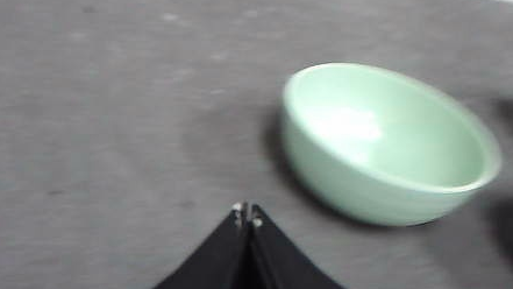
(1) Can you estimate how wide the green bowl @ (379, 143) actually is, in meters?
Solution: About 0.126 m, judging by the image.
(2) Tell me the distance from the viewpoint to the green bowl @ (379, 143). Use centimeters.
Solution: The camera is 39.9 cm from the green bowl @ (379, 143).
